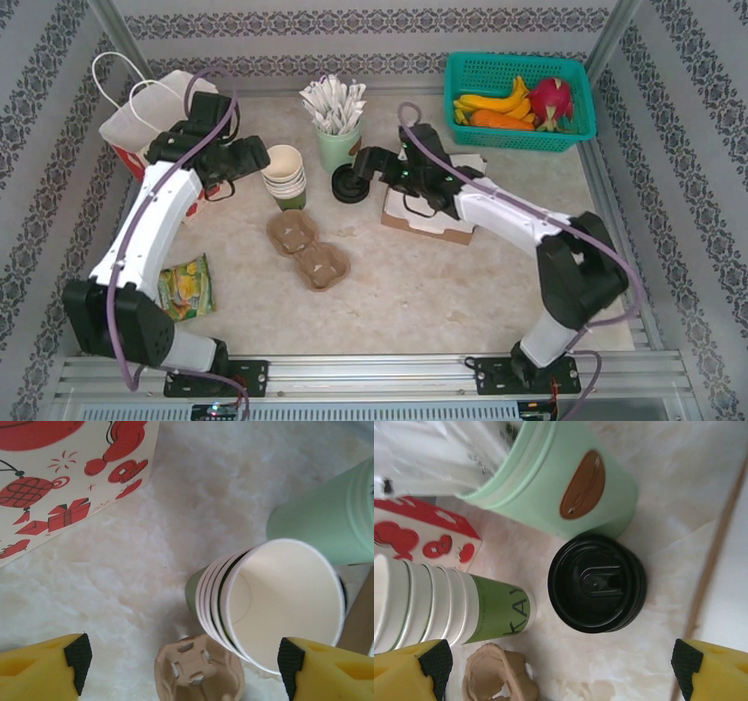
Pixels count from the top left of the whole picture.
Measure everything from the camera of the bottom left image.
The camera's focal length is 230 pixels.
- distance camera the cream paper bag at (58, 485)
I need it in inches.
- Maybe 7.2 in.
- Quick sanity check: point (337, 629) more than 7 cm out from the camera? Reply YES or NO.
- YES
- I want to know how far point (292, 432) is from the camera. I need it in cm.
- About 37.2 cm.
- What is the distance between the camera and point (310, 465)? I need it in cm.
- The depth is 37.4 cm.
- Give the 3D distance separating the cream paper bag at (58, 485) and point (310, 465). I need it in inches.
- About 14.8 in.
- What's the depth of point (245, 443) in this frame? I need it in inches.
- Estimated at 13.8 in.
